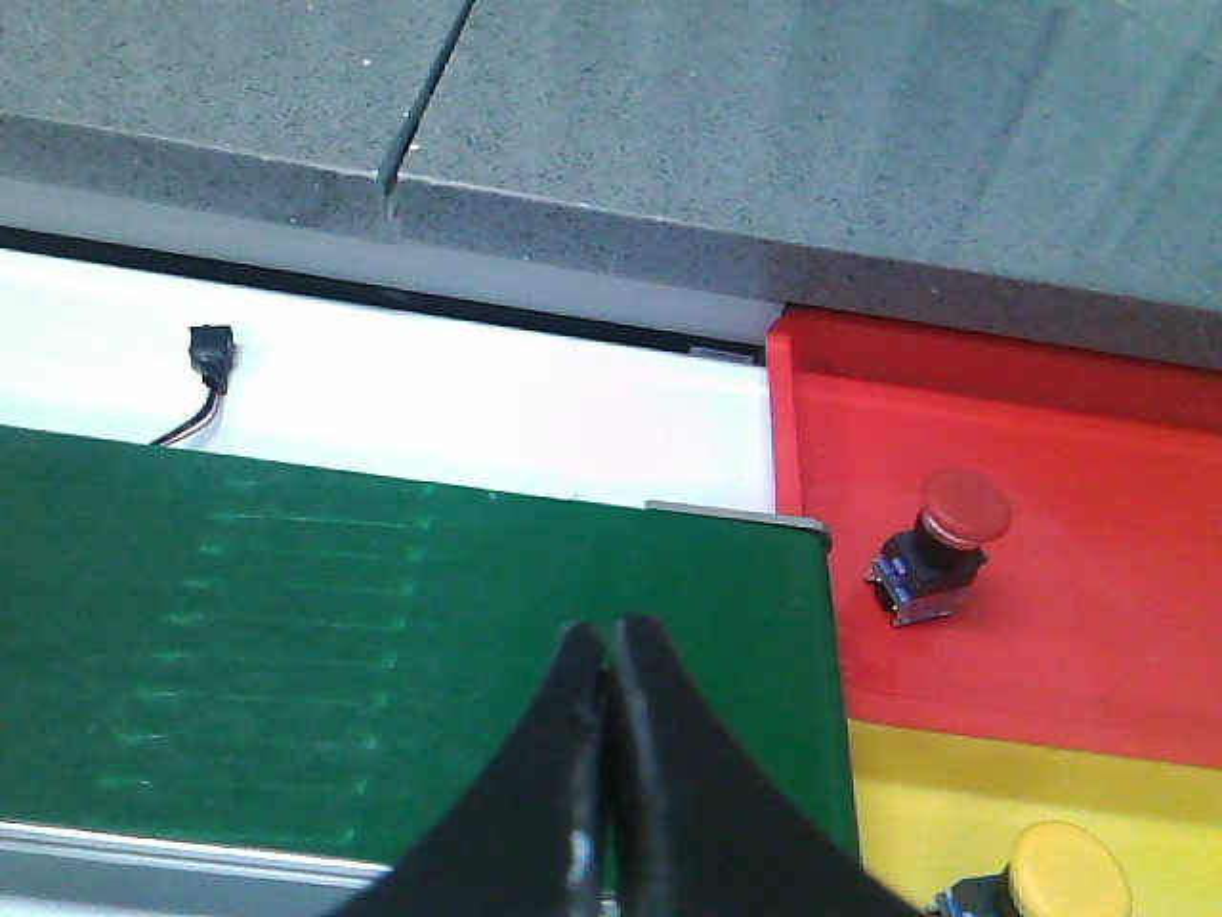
Which of the black connector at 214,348 or the red button at 965,507 does not have the other one to its right, from the camera's view? the red button
If the hand sits mid-frame, which side of it, left or right, has less room to spare because of the red button at 965,507? right
To check whether a tray fits between them, you run a ruler from the yellow button at 1062,870 toward the black connector. Which way in the picture does it point, right or left? left
